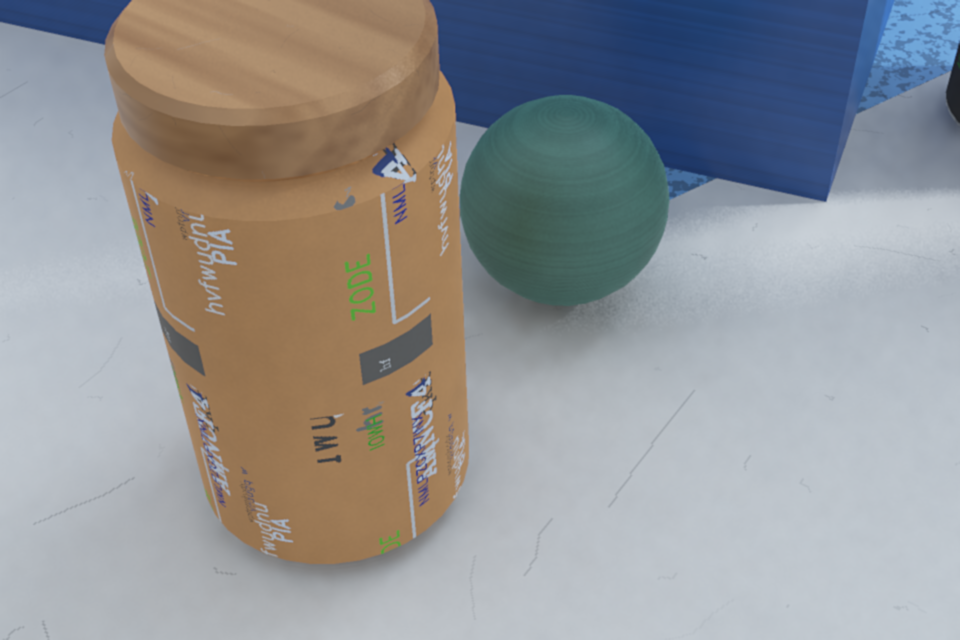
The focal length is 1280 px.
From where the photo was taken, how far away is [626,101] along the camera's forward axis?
39.3 centimetres

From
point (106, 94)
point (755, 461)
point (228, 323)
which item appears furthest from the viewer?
point (106, 94)

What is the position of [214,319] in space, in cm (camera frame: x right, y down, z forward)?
(-5.0, 0.0, 24.1)

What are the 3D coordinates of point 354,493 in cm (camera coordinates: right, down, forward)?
(-2.7, 3.7, 27.4)

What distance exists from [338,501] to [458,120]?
0.605ft

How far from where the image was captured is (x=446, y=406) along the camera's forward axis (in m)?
0.278

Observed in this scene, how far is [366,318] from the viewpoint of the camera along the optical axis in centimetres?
24.2

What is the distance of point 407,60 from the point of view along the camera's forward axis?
22.1 centimetres

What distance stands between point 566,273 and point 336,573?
95 mm

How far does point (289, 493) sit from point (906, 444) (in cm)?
15.5

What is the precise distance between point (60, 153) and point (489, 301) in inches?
6.23

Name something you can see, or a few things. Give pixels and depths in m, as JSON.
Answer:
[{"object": "ball", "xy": [564, 200], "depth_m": 0.319}]

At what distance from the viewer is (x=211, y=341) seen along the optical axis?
246 millimetres

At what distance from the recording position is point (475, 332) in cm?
35.2

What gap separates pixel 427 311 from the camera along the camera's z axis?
253 millimetres

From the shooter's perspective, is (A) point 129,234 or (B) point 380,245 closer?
(B) point 380,245

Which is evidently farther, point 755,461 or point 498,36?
point 498,36

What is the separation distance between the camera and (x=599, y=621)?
28.4 centimetres
